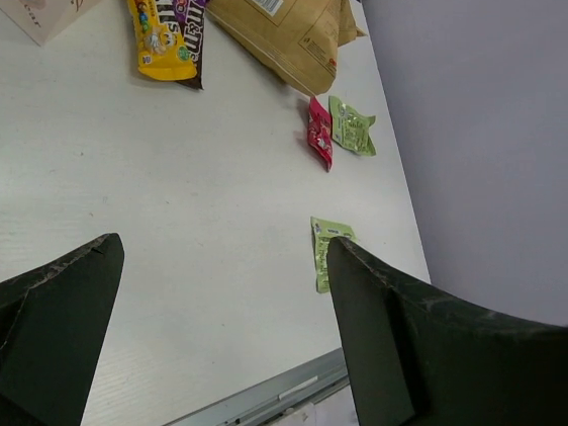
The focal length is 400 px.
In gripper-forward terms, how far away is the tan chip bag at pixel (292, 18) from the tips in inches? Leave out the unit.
16.3
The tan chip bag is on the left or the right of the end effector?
right
